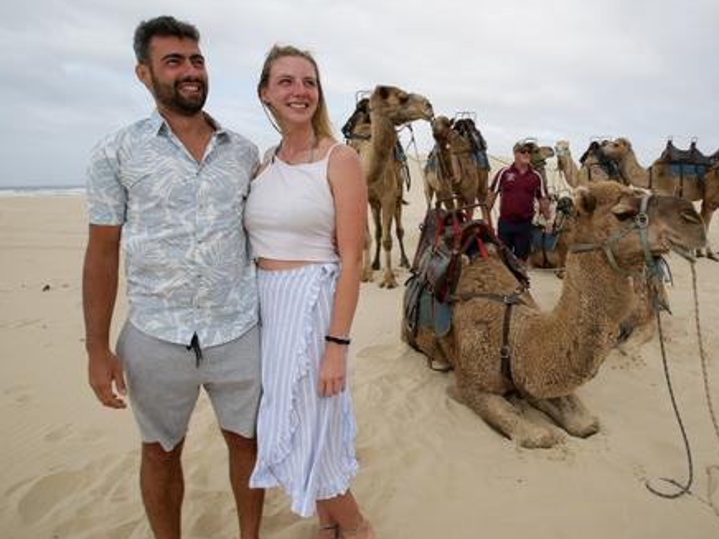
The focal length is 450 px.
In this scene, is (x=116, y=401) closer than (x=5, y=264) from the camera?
Yes

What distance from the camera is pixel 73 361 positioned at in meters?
5.34

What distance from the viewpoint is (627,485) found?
262cm

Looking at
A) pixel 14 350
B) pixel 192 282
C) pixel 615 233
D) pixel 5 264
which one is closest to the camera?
pixel 192 282

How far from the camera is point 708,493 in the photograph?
8.22ft

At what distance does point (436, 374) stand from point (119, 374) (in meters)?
2.82

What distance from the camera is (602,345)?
97.8 inches

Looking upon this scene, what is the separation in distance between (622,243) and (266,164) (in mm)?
1842

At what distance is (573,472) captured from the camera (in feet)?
9.03

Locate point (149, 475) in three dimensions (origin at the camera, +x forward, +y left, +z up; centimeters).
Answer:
(217, 93, -93)

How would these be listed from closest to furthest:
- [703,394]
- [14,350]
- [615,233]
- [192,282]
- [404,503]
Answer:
[192,282], [615,233], [404,503], [703,394], [14,350]

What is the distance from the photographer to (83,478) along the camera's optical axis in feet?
10.9

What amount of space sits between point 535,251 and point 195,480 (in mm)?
6951

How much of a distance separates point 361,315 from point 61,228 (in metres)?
12.9

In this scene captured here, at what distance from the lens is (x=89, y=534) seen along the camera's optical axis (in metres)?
2.75

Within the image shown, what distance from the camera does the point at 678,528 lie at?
229cm

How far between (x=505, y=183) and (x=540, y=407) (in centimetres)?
412

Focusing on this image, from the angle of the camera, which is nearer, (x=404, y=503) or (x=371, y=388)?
(x=404, y=503)

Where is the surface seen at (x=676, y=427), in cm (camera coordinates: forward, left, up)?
(318, -246, -123)

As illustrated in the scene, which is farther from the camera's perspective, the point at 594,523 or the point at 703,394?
the point at 703,394

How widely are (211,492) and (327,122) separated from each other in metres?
2.41

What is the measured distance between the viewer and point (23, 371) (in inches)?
202

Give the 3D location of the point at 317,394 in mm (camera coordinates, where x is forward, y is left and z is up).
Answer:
(1985, 171, -544)
